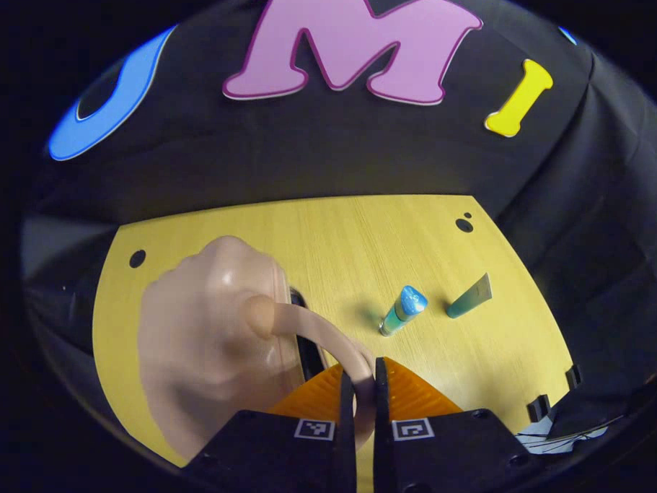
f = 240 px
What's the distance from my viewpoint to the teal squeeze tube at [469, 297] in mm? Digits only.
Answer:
319
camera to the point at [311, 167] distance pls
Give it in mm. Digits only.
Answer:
433
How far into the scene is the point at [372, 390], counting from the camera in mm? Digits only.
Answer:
98
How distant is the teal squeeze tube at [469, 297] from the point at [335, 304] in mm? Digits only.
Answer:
231
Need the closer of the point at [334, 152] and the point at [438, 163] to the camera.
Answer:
point at [334, 152]
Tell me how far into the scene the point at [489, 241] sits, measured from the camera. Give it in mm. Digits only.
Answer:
506
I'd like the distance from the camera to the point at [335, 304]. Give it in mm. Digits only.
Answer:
389
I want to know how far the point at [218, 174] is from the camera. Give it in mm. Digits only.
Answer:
398
